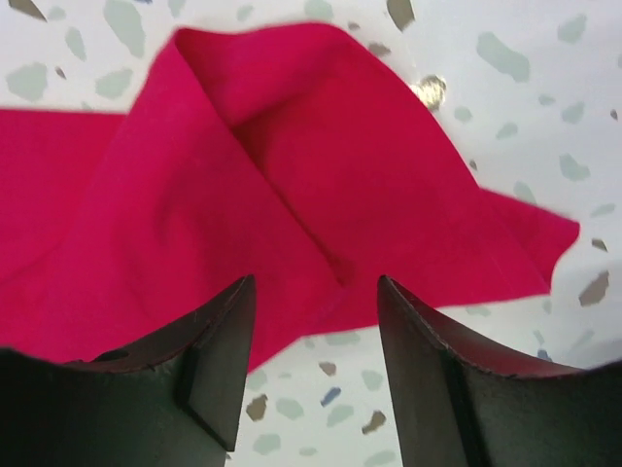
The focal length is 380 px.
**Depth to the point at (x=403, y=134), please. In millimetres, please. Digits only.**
189

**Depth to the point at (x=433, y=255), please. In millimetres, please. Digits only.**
206

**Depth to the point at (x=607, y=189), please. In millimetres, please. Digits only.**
199

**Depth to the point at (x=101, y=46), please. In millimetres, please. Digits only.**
181

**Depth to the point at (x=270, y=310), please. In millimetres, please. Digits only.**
210

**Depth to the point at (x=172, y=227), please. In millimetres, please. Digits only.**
183

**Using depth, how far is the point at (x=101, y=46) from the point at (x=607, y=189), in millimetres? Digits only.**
266

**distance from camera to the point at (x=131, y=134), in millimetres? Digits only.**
168

